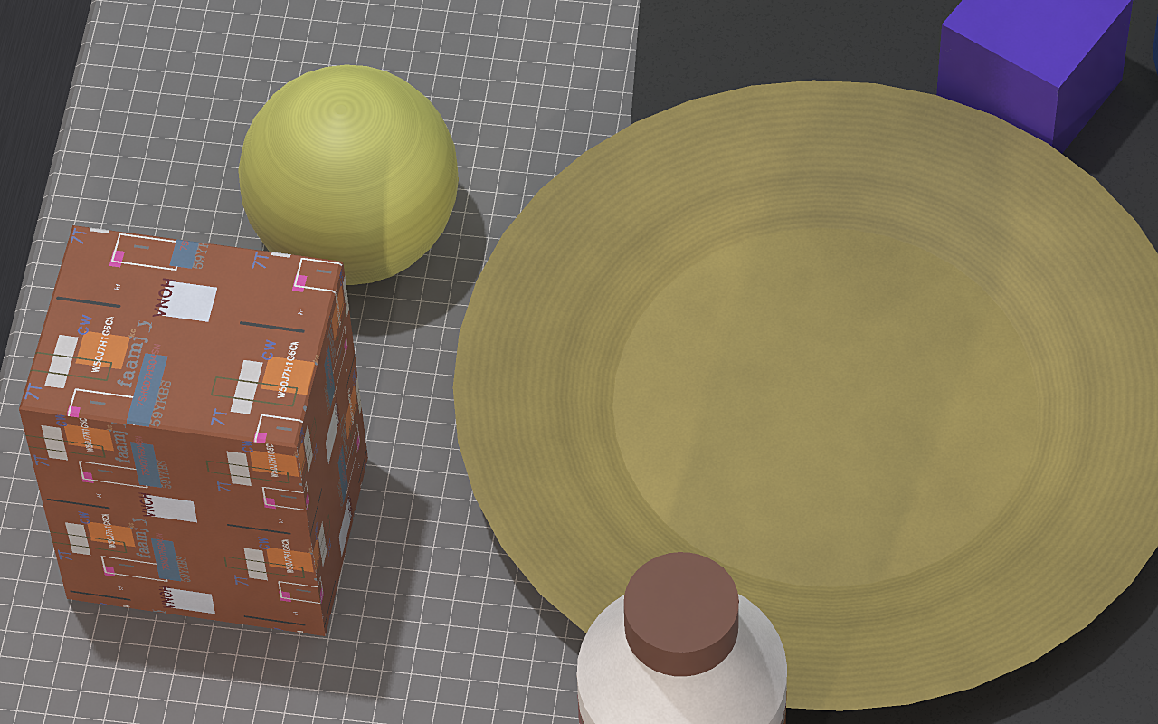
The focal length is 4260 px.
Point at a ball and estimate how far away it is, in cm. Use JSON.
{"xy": [349, 171], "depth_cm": 126.3}
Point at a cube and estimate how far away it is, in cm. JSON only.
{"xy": [1035, 61], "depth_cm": 129.9}
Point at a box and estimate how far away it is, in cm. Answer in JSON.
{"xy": [197, 428], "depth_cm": 116.2}
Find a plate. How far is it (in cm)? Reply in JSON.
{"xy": [826, 382], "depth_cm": 128.4}
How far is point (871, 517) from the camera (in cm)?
125.8
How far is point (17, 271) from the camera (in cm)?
204.6
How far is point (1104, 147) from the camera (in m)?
1.333
